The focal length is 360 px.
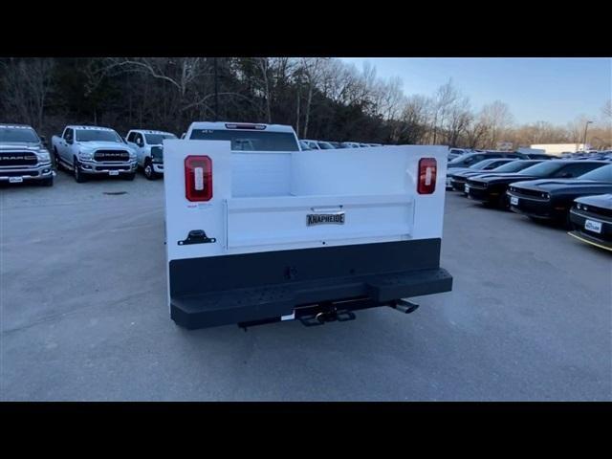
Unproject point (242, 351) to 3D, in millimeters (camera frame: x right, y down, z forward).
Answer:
(-590, 1132, 3340)

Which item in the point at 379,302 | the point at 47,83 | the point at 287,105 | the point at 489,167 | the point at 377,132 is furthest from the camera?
the point at 377,132

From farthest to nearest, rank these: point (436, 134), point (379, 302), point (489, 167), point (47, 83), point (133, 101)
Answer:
point (436, 134)
point (133, 101)
point (47, 83)
point (489, 167)
point (379, 302)

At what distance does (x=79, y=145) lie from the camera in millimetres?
13961

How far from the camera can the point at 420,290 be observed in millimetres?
3146

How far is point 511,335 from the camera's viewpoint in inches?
147

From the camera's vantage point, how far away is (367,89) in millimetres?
50688

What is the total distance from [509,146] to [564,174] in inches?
2643

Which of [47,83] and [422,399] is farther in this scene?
[47,83]

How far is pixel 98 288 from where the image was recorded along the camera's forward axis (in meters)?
4.76

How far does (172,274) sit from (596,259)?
7.36 m

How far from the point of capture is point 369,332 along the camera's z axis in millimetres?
3770

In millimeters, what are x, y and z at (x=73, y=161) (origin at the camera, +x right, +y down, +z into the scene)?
(-9425, -2768, 14562)

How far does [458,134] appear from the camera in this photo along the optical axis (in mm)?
70062

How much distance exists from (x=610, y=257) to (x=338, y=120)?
4020 cm

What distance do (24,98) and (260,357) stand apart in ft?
94.7

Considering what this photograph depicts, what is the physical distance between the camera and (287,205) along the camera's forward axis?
291 cm

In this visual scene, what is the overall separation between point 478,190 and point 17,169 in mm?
15480

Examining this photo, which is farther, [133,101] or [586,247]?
[133,101]

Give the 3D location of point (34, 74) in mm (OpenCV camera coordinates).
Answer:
(-17696, -10143, 23484)

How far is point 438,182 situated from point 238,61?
35.0m

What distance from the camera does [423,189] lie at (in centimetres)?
332

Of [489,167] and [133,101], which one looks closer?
[489,167]
